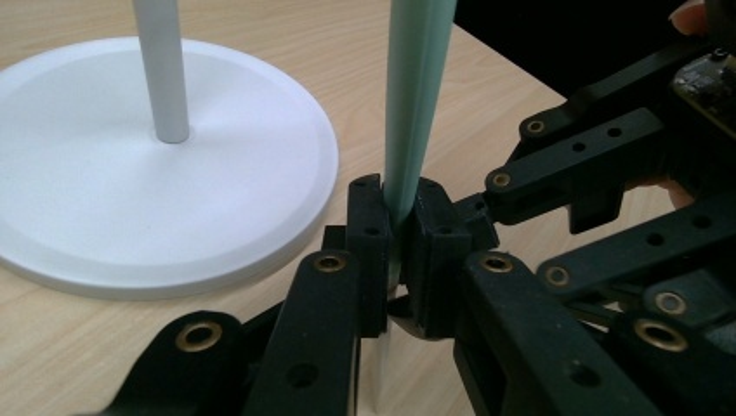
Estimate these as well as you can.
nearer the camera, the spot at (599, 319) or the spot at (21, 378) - The spot at (599, 319).
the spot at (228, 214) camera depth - 0.209 meters.
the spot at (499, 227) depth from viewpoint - 0.277 meters.
